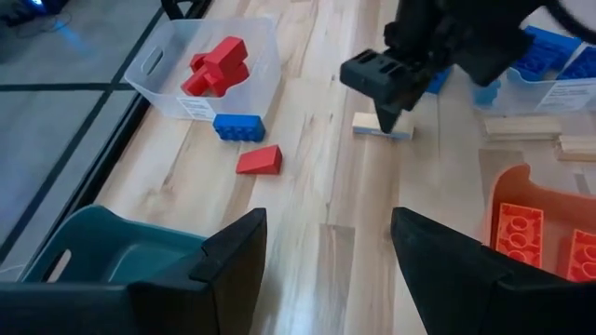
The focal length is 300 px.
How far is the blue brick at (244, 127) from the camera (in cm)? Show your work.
True span ~ 6.9 cm
Endpoints: (213, 126), (264, 129)
Apparent span = sqrt((264 - 213)**2 + (129 - 126)**2) = 51 px
Depth = focal length * true span / apparent span = 300 * 6.9 / 51 = 40.6 cm
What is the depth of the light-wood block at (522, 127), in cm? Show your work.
True span ~ 2.9 cm
Endpoints: (522, 116), (522, 140)
Apparent span = 140 - 116 = 24 px
Depth = focal length * true span / apparent span = 300 * 2.9 / 24 = 36.2 cm
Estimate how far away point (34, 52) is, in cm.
253.8
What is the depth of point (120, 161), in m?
0.448
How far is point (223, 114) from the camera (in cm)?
41.5
